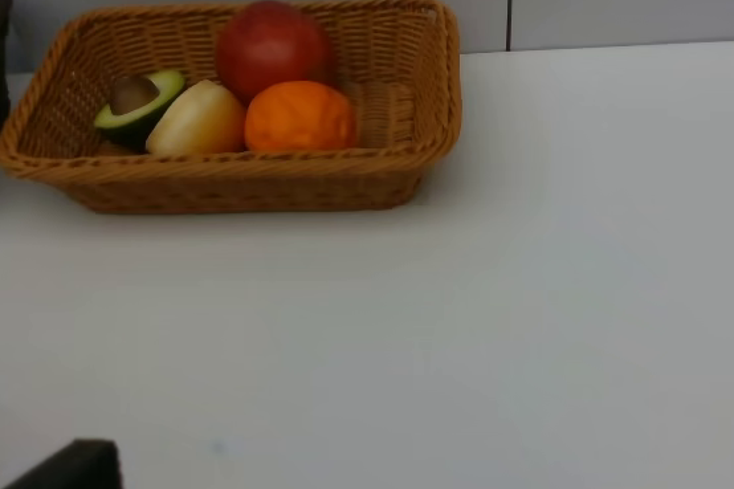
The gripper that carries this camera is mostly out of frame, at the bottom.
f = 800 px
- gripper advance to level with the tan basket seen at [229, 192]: 39 cm.
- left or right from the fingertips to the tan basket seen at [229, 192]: Left.
